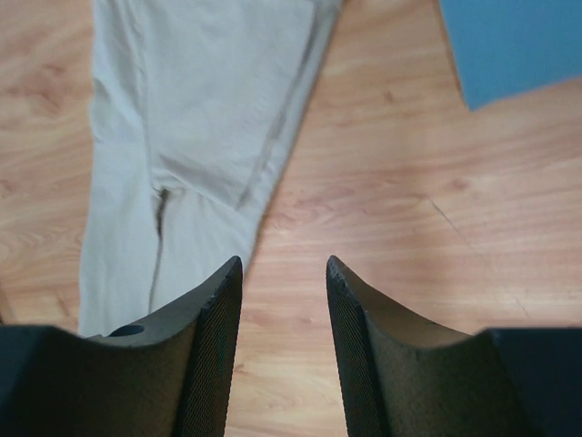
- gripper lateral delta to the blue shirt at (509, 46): 13.2 centimetres right
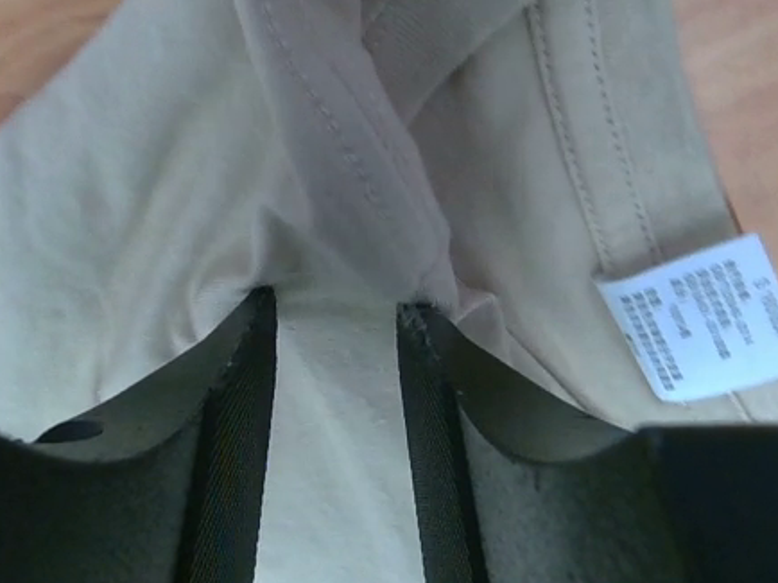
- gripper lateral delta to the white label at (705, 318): 7.0 centimetres right
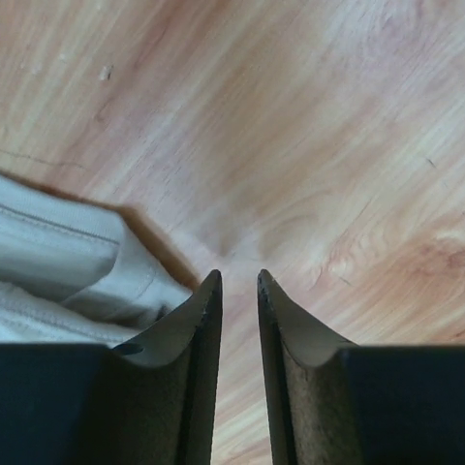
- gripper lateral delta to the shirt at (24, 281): 9.3 centimetres left
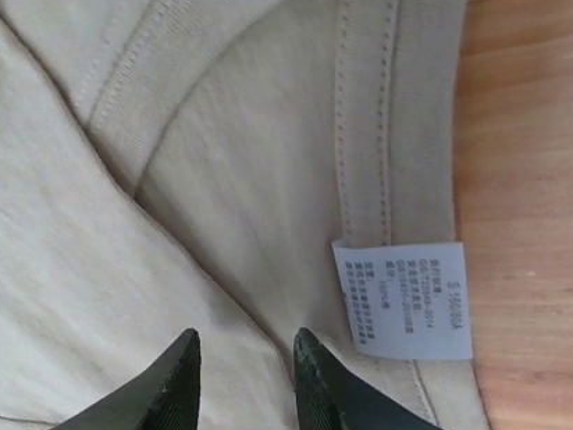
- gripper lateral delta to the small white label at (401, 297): 3.7 centimetres right
